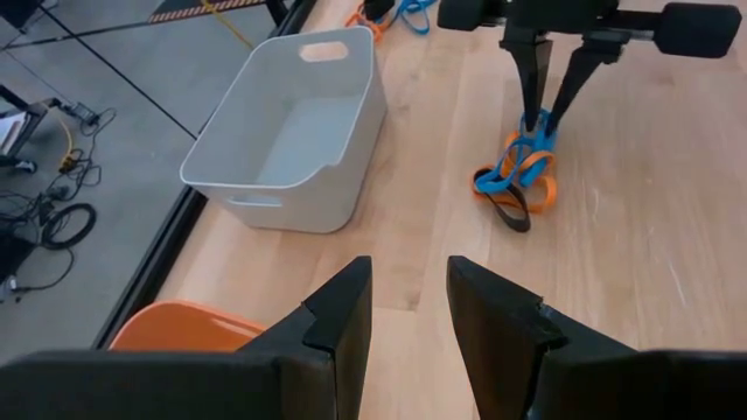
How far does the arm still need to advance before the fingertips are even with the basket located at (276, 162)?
30.9 centimeters.

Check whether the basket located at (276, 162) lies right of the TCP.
No.

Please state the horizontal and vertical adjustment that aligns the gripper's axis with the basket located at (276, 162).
Left by 12.1 centimeters / down by 3.3 centimeters.

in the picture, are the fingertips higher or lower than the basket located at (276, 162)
Lower.

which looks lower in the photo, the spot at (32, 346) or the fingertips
The spot at (32, 346).

